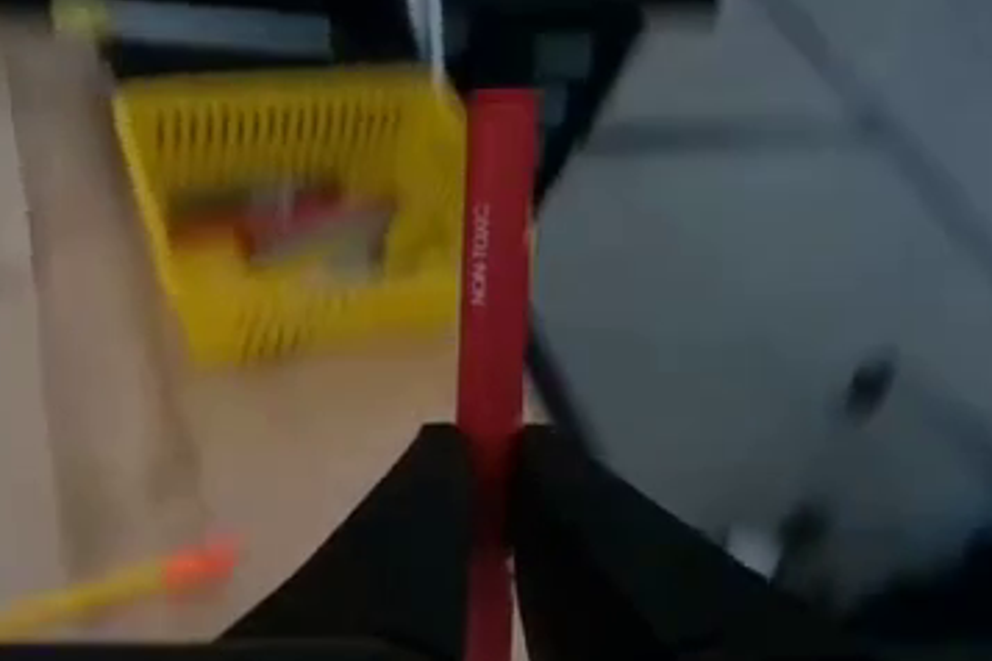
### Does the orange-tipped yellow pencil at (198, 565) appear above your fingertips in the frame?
no

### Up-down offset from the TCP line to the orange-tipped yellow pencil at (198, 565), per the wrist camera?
13.3cm down

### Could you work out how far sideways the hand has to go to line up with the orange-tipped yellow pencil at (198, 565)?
8.7cm left

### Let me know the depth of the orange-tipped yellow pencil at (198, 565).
31.4cm

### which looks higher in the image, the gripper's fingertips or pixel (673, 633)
the gripper's fingertips

